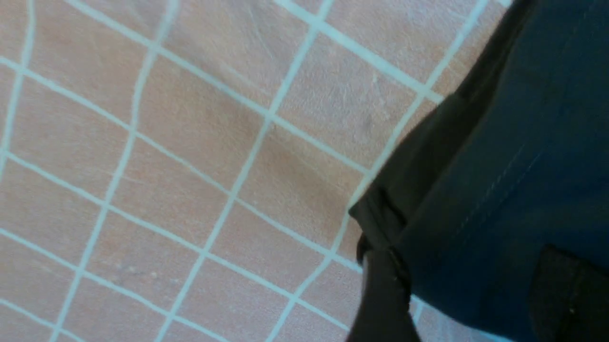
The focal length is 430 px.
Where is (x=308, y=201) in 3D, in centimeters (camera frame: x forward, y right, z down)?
(18.5, 0.1, 1.1)

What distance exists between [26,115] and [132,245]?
0.07 metres

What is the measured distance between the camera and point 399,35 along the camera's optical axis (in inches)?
6.26

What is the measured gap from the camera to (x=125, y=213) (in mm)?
192

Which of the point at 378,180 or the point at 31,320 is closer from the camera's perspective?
the point at 378,180

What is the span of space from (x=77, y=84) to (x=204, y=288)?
0.10m

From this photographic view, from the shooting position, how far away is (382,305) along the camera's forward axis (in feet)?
0.29

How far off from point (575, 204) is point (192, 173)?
151mm

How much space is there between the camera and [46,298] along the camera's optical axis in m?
0.21

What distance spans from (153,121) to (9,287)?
0.12m

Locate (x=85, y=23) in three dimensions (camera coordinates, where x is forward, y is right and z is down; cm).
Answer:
(16.4, -8.4, -5.9)

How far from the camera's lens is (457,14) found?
0.511ft

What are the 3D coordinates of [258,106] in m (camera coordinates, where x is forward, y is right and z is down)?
(0.172, -0.019, -0.028)

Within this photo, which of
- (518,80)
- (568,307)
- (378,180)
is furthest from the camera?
(378,180)

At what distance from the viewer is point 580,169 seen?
6.06 inches

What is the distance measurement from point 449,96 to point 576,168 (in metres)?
0.05

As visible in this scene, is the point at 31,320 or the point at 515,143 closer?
the point at 515,143

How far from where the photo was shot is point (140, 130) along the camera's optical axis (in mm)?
178

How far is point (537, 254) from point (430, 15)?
100 millimetres

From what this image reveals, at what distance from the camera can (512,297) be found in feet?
0.57

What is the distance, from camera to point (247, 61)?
0.17 metres

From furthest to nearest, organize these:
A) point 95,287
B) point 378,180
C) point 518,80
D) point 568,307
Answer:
point 95,287
point 378,180
point 518,80
point 568,307
